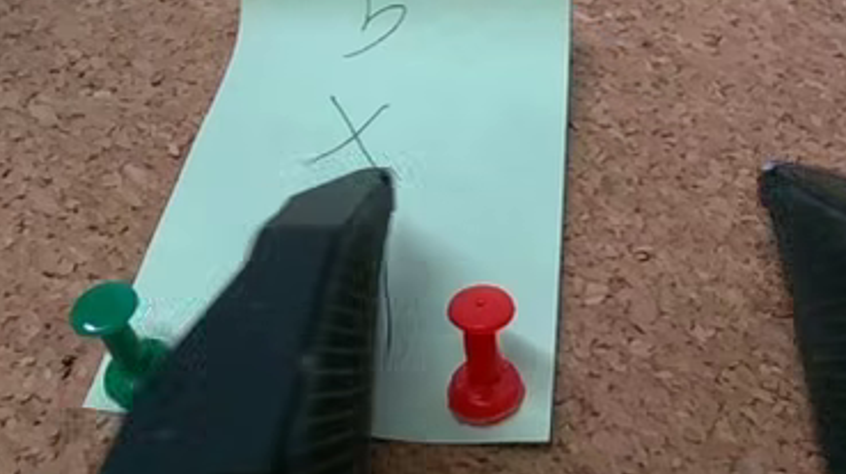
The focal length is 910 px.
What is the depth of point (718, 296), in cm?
10.7
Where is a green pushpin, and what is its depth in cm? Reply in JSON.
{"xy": [118, 330], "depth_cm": 9.0}
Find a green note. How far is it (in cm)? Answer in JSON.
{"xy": [400, 149], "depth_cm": 12.1}
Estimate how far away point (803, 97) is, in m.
0.131
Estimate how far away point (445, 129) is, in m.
0.124
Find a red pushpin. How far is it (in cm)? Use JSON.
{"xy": [480, 351], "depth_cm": 9.3}
